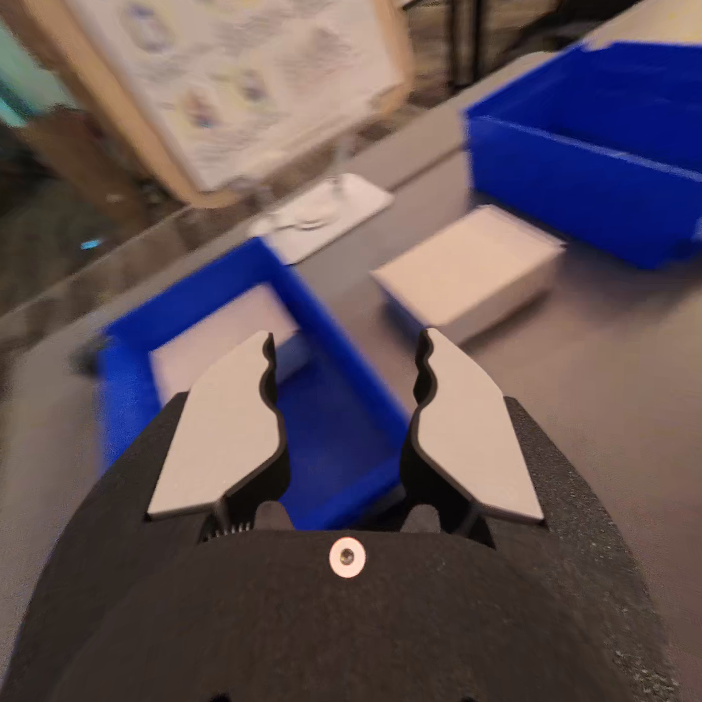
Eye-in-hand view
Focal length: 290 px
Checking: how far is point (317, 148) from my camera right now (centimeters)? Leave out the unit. 36.5
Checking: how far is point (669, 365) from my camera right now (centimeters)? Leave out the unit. 25.6
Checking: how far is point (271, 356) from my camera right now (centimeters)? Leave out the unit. 11.3
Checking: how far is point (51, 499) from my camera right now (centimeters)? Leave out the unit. 34.7
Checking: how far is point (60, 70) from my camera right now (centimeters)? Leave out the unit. 187.3
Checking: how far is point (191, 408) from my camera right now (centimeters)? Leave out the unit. 8.3
